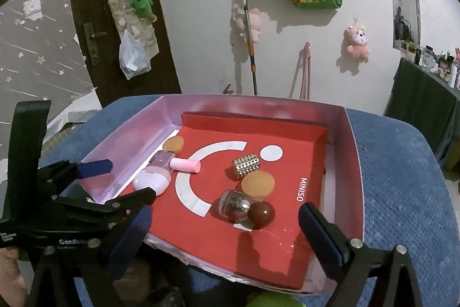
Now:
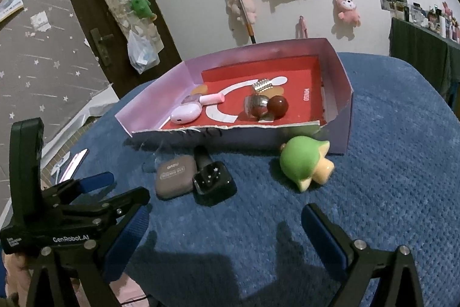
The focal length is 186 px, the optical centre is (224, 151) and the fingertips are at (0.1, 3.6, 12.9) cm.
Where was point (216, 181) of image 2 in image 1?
out of view
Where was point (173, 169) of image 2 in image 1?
[127, 275]
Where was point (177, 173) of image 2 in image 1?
[130, 283]
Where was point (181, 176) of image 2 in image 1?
[134, 288]
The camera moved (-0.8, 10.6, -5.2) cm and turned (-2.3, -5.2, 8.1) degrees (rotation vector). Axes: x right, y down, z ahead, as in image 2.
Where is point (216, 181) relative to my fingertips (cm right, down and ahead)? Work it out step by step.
In image 1: out of view, so can't triangulate
Depth: about 16.5 cm
Right of the camera = (x - centre x) * depth / focal length = (216 - 224) * 16.5 / 186 = -0.7 cm
Down from the camera = (y - centre y) * depth / focal length = (181 - 151) * 16.5 / 186 = 2.7 cm
From the fingertips = (right, down, depth) - fingertips = (-0.7, 2.7, 16.5) - (0.1, 3.6, 12.9) = (-0.8, -0.9, 3.6) cm
Between the fingers? no
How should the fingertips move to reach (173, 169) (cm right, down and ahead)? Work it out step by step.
In image 1: (127, 275)
Lens distortion: too large to triangulate
Depth: about 19.9 cm
Right of the camera: about -5.6 cm
Down from the camera: about 2.0 cm
From the fingertips = (right, down, depth) - fingertips = (-5.6, 2.0, 19.9) - (0.1, 3.6, 12.9) = (-5.7, -1.6, 7.0) cm
Between the fingers? no
